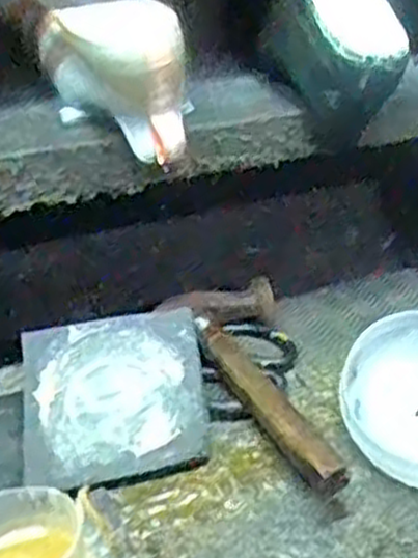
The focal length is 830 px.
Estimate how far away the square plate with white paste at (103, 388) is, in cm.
55.5
